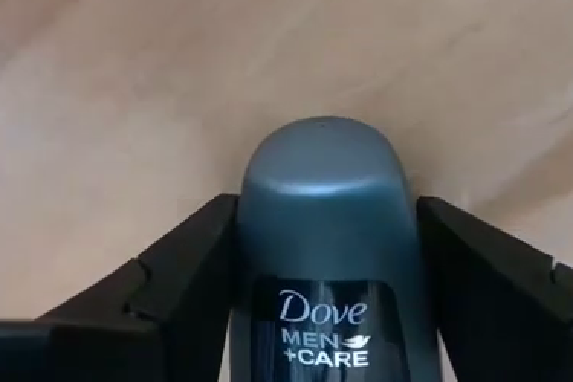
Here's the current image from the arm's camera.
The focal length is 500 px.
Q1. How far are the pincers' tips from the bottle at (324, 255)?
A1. ~30 millimeters

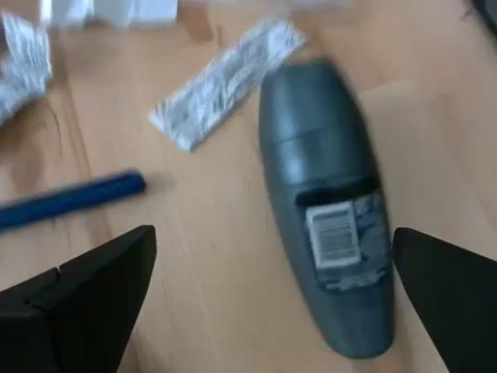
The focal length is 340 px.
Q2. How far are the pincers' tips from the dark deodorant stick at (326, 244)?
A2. ~21 millimeters

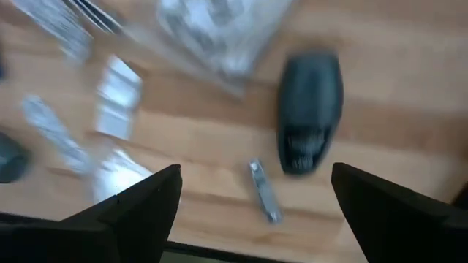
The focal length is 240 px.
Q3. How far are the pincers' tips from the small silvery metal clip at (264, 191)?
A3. ~141 millimeters

